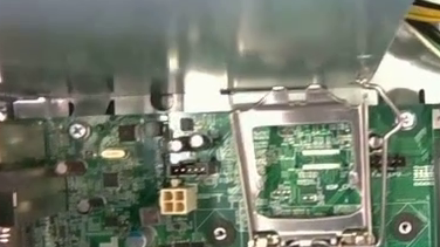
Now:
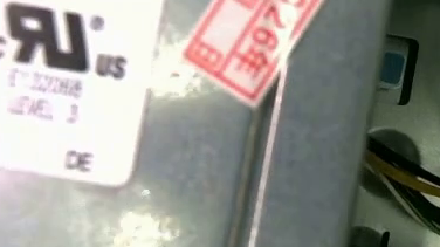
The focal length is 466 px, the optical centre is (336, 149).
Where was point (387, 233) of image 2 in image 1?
[423, 90]
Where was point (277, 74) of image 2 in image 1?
out of view
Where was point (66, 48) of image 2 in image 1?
out of view
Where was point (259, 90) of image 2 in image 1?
out of view
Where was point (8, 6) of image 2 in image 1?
out of view
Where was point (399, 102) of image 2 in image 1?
out of view
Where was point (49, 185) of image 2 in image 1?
out of view
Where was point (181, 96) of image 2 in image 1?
out of view
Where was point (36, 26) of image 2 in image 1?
out of view
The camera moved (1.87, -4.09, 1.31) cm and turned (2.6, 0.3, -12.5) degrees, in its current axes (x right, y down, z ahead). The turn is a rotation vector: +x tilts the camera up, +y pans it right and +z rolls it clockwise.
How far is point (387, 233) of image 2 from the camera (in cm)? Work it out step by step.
Match in image 1: (423, 90)
Lens distortion: small
With the camera's turn undone = (423, 90) rotated by (-2.6, -0.3, 12.5) degrees = (429, 131)
Disparity in y = 131 - 233 = -102 px
Pixels from centre = 131 - 149 = -18 px
Depth = (focal length * move down - pixels from centre * move ahead) / disparity = (466 * (-4.09) - (-18) * 1.31) / (-102) = (-1905.94 - (-23.58)) / (-102) = -1882.36 / (-102) = 18.5 cm
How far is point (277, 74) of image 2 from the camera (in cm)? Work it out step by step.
Match in image 1: out of view, so can't triangulate
Estimated depth: about 3.4 cm
